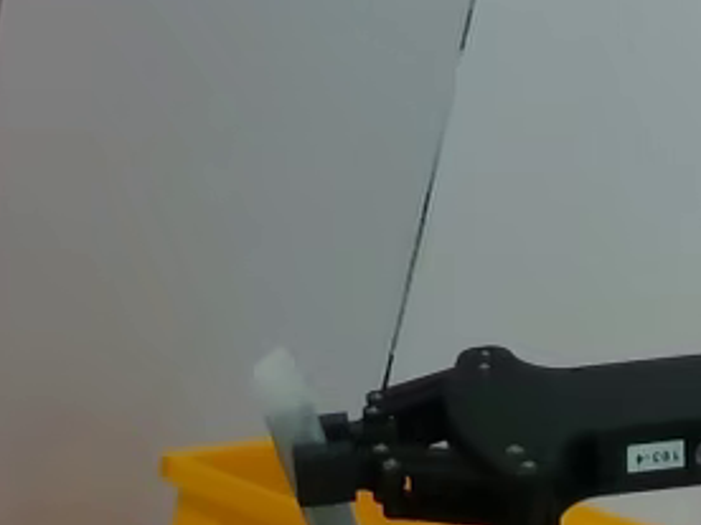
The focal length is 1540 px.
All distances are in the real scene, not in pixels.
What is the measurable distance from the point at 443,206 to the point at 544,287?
0.261ft

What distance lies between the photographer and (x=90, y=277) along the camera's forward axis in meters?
0.651

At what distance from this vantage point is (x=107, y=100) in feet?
2.085

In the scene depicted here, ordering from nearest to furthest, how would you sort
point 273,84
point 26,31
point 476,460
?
point 476,460
point 26,31
point 273,84

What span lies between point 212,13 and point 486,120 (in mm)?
273

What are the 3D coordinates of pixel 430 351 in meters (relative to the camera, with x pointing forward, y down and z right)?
(0.934, 0.054, 0.048)

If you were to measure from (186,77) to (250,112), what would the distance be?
0.193ft

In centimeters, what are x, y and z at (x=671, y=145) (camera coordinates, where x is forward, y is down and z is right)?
(87.5, -6.6, 18.2)

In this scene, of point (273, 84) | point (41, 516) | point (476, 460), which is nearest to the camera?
point (476, 460)

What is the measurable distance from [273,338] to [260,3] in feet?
0.591

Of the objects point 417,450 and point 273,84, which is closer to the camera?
point 417,450

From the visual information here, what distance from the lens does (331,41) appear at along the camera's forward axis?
78.4 centimetres

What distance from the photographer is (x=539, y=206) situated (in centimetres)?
90.6

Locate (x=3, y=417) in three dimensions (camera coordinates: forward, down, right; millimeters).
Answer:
(623, 62, -138)

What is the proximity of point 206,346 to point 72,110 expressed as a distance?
6.59 inches

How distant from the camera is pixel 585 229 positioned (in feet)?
2.939

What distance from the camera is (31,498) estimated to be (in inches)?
25.64

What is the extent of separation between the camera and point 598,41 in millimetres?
891

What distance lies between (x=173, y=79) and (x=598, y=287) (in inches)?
12.85

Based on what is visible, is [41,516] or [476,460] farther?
[41,516]

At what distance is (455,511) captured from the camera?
44.1 centimetres

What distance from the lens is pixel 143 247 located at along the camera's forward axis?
0.681m
